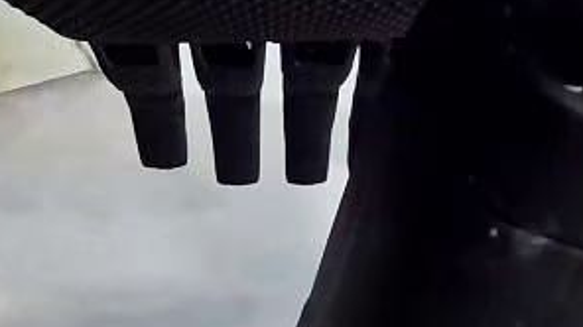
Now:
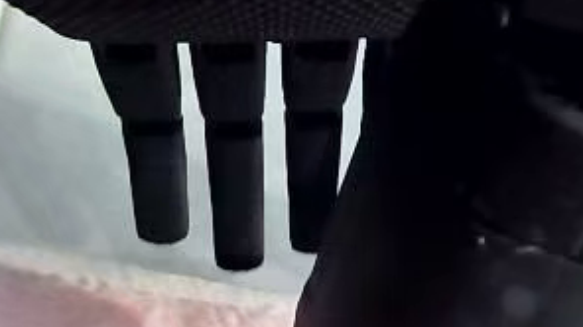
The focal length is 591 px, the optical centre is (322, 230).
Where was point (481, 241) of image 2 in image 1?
on the gripper
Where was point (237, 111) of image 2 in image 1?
on the gripper
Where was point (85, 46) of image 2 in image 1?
hidden
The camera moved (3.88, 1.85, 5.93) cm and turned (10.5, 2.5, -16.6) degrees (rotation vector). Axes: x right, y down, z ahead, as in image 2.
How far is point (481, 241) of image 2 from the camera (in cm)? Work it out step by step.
Same point in image 1: it moves with the camera, so can't triangulate
Estimated depth ≈ 4.9 cm
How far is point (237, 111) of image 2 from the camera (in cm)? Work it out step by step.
Same point in image 1: it moves with the camera, so can't triangulate
Estimated depth ≈ 13.4 cm
